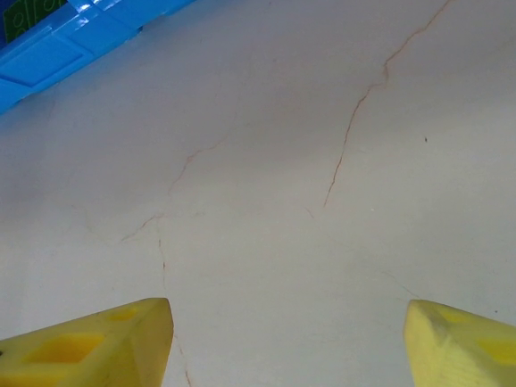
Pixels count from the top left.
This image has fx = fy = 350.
<question>how much further forward from the fingertips to the green brick @ (19, 20)
(a) 26.3 centimetres
(b) 16.8 centimetres</question>
<answer>(a) 26.3 centimetres</answer>
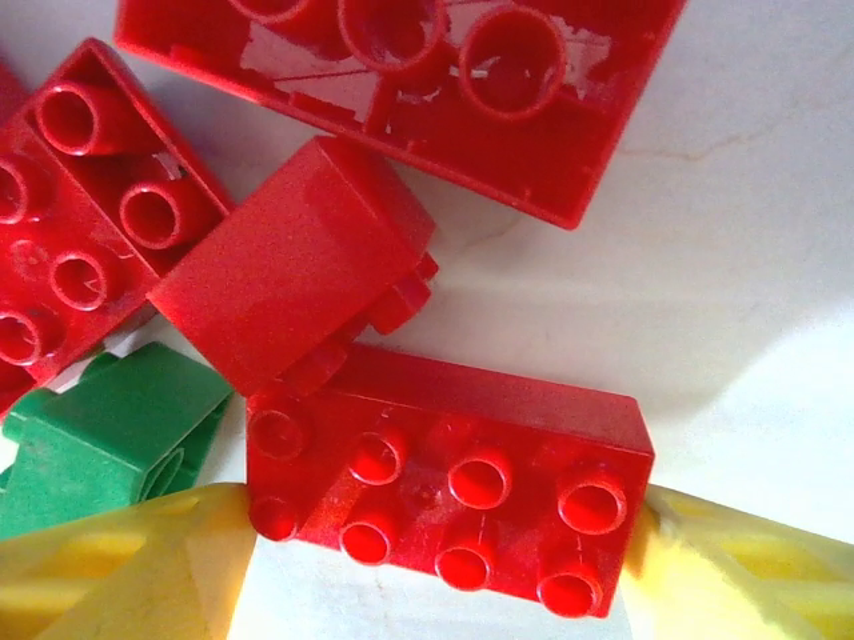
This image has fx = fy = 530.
<question>how much further forward from the fingertips to the long red lego @ (108, 199)</question>
<answer>0.7 centimetres</answer>
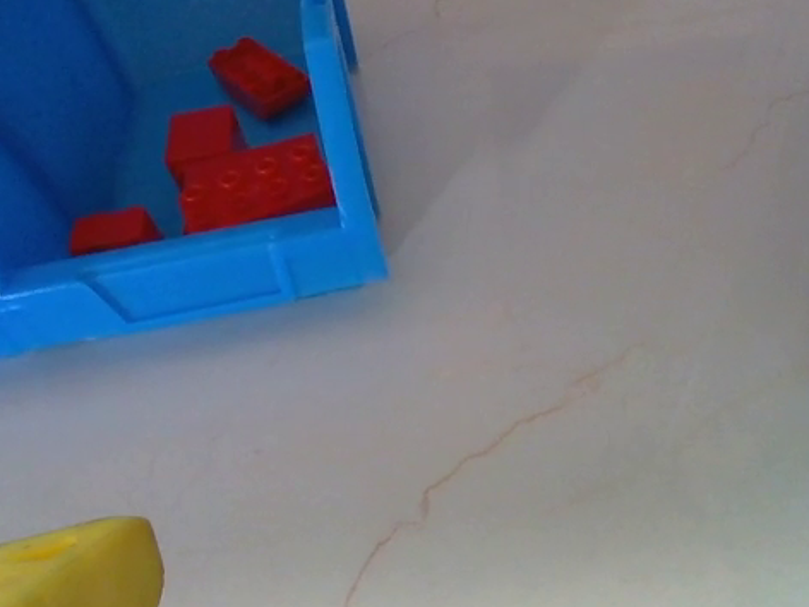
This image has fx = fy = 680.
<question>how much further forward from the fingertips to the red lego @ (256, 78)
(a) 21.7 centimetres
(b) 33.1 centimetres</question>
<answer>(b) 33.1 centimetres</answer>
